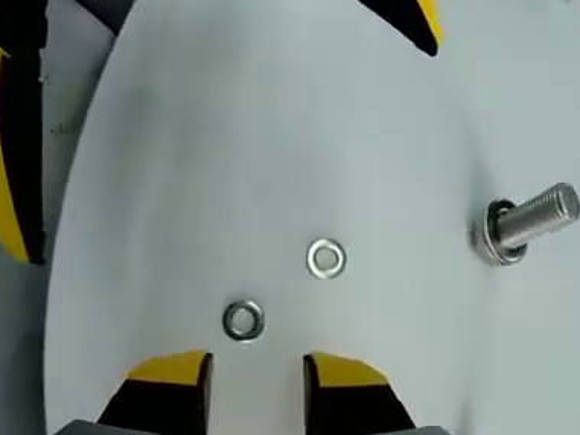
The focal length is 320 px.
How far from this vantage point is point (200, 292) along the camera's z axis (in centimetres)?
14.4

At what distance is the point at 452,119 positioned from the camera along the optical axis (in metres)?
0.187

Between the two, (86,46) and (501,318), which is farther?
(86,46)

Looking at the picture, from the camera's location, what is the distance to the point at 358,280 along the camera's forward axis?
15.2 centimetres

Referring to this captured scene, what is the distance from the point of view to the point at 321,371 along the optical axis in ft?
0.297

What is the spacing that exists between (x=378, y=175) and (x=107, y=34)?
0.219 meters

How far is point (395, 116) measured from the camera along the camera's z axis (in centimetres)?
18.2

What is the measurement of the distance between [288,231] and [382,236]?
0.158 feet

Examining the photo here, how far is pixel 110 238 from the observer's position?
14.8 cm

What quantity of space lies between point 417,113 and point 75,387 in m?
0.251

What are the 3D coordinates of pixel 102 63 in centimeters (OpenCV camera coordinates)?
(-13.3, -11.5, 18.8)

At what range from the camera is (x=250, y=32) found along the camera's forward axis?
7.68 inches

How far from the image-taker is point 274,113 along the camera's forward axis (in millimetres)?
175

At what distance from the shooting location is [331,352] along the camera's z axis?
5.56 inches

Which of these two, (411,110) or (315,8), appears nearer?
(411,110)

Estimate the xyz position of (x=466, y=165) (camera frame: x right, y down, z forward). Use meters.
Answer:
(0.110, -0.031, 0.177)

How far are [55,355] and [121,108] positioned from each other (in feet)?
0.494

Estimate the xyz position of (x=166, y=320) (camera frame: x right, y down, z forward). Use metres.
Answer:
(-0.057, 0.049, 0.139)

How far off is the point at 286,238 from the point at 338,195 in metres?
0.035

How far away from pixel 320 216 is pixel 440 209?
70 mm

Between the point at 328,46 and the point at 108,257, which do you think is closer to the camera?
the point at 108,257
